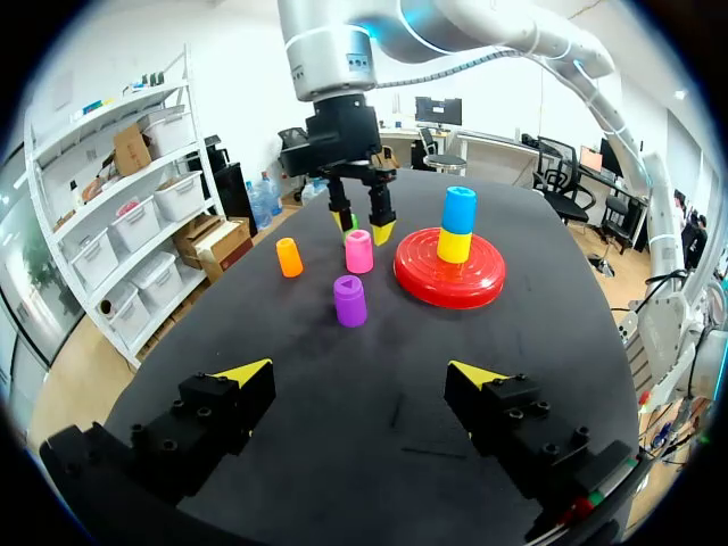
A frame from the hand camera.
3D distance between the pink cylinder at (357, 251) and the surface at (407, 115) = 2630 mm
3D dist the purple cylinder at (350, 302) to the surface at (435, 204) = 422 mm
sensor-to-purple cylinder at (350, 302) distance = 261 mm
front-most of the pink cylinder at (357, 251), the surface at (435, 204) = the pink cylinder at (357, 251)
